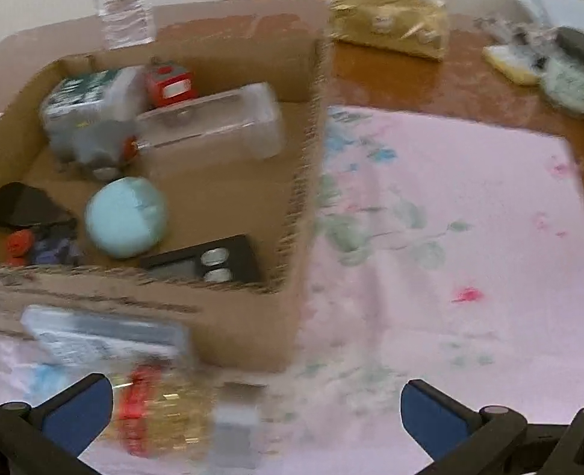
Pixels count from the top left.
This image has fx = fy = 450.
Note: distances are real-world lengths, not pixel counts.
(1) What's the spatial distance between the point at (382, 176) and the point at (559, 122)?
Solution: 22.4 cm
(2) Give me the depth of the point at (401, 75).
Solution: 42.9 cm
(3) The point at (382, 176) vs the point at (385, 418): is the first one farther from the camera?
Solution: Yep
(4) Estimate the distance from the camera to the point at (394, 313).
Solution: 24.9 cm
